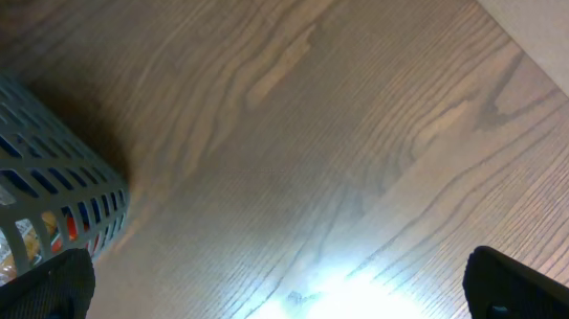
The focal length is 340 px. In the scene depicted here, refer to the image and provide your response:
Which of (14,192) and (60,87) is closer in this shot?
(14,192)

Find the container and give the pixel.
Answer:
[13,177]

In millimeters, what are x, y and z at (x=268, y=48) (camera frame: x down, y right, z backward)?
(-126, -18, -384)

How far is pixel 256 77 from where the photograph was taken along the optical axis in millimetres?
386

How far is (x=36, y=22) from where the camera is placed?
0.366 m

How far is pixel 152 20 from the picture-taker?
1.227 ft

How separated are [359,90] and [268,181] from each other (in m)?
0.150

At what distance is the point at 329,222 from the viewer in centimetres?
40.3

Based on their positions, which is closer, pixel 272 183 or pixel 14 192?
pixel 14 192

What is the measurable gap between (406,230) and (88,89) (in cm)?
40.2

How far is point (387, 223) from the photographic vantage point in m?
0.408

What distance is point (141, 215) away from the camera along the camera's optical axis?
388mm

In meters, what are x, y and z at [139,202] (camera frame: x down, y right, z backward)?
(0.049, -0.165, -0.387)

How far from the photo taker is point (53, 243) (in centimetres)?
20.2

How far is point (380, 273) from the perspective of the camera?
0.412 meters

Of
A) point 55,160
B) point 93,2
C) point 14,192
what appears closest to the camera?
point 14,192

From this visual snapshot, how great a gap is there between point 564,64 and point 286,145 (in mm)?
351

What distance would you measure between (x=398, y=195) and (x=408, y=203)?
0.051 ft
